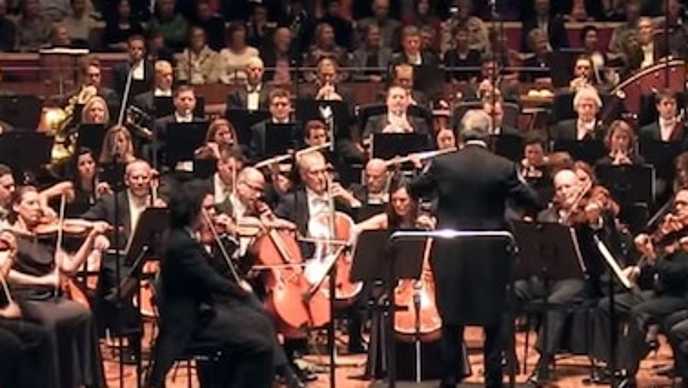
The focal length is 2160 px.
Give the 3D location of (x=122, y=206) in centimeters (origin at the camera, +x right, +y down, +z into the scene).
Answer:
(-112, 6, 1095)

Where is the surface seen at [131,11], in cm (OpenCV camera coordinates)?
(-157, -135, 1605)

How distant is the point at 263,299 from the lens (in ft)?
34.8

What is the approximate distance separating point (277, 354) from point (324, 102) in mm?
2714

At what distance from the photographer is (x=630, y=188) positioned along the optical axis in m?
11.0

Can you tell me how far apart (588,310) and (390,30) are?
519 centimetres

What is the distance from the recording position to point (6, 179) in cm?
1060

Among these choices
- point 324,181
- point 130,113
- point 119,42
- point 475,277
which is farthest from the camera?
point 119,42

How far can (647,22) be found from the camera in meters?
14.8

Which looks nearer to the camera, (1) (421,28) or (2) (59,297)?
(2) (59,297)

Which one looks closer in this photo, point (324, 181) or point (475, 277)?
point (475, 277)

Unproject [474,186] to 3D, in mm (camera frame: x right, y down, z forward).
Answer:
(569, -32, 9412)

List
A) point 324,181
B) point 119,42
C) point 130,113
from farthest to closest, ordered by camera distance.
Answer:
1. point 119,42
2. point 130,113
3. point 324,181

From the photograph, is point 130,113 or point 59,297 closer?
point 59,297

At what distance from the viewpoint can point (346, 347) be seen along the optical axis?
38.7 ft

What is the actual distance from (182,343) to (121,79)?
4.66 m

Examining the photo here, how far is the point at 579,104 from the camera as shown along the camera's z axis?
12.7 metres

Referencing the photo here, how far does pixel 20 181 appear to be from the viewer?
1156cm

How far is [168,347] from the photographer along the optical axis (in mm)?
9669

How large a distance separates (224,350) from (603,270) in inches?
80.6

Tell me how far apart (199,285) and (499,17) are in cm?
651

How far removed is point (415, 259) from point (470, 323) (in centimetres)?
37

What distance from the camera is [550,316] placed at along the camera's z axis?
35.7 ft
